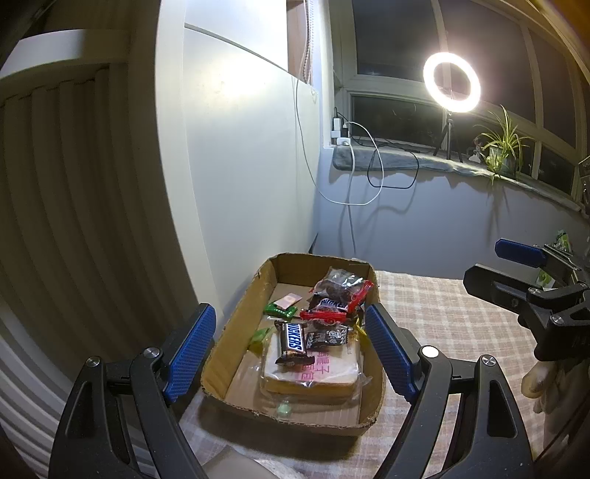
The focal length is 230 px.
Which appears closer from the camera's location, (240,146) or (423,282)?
(240,146)

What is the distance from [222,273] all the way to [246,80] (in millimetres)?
265

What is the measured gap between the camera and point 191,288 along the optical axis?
0.210 metres

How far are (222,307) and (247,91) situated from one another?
0.295 metres

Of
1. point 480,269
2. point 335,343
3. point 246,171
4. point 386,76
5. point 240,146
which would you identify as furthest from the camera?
point 386,76

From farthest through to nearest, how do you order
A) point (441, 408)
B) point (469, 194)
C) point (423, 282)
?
1. point (469, 194)
2. point (423, 282)
3. point (441, 408)

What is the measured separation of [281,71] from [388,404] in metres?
0.549

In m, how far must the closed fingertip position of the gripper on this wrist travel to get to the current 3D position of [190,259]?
0.122

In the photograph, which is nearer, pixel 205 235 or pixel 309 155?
pixel 205 235

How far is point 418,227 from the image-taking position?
2.424 feet

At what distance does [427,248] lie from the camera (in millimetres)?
758

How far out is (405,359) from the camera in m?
0.068

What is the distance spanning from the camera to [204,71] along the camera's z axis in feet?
0.560

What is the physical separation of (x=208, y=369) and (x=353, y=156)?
71.7 cm

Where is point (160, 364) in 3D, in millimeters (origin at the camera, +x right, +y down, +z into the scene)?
(-48, 44, 66)

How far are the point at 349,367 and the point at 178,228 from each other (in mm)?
218

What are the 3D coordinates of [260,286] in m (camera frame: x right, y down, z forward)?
(-0.045, 0.062, 0.332)

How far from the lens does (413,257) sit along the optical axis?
0.796 meters

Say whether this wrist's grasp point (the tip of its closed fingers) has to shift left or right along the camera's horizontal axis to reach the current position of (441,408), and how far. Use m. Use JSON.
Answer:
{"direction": "right", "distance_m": 0.044}

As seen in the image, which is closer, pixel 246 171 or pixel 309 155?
pixel 246 171

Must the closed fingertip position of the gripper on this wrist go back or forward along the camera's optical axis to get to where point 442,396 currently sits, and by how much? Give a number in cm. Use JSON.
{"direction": "back", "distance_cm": 8.4}

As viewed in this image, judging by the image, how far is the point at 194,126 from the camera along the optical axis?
0.605 feet

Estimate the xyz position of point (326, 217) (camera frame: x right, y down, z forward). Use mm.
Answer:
(134, -103, 847)

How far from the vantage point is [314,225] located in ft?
2.580

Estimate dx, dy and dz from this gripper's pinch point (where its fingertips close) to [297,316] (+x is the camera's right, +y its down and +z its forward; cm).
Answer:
(1.0, 7.2, 19.4)

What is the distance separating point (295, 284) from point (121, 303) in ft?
0.940

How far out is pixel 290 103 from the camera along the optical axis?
412 millimetres
